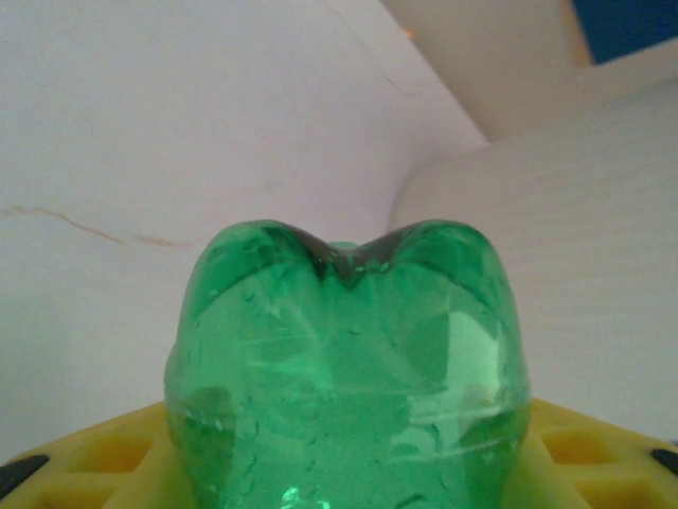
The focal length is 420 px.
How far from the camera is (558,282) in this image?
0.235 metres

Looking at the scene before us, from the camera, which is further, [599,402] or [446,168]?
[446,168]

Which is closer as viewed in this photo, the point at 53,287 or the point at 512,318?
the point at 53,287

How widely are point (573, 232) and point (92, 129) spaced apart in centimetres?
24.7

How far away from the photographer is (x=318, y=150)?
0.933ft

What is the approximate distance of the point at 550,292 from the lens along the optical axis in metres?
0.238

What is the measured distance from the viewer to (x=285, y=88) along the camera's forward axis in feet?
0.880

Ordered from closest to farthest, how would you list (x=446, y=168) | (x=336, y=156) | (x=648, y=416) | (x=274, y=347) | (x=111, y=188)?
(x=274, y=347) < (x=111, y=188) < (x=648, y=416) < (x=336, y=156) < (x=446, y=168)

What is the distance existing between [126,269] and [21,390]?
5.8cm

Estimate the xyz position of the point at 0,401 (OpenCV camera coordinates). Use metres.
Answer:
(-0.120, 0.052, 0.146)

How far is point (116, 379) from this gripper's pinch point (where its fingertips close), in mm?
126

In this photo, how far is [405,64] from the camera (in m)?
0.386

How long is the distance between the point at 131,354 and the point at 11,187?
81 mm

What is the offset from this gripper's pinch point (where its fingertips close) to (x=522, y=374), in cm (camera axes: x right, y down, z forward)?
(11.3, 4.1, 16.6)

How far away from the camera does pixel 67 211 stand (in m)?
0.168

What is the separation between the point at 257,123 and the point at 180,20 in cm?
6.5

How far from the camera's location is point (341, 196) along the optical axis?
0.974 ft

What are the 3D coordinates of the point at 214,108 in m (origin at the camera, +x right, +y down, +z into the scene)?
(-0.068, -0.079, 0.226)

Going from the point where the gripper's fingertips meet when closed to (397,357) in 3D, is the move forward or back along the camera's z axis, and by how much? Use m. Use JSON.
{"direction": "back", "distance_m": 0.032}

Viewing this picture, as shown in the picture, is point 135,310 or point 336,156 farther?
point 336,156

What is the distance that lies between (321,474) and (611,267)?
21.7 centimetres

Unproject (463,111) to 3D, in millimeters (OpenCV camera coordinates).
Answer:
(142, -162, 474)

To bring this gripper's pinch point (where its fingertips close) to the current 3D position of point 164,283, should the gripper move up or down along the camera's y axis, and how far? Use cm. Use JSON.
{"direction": "up", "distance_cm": 2.1}

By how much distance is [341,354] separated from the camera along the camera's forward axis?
0.199 ft

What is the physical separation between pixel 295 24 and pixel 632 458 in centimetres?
29.8

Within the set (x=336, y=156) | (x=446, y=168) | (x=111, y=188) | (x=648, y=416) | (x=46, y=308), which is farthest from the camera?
(x=446, y=168)

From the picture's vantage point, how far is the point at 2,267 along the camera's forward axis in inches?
5.92
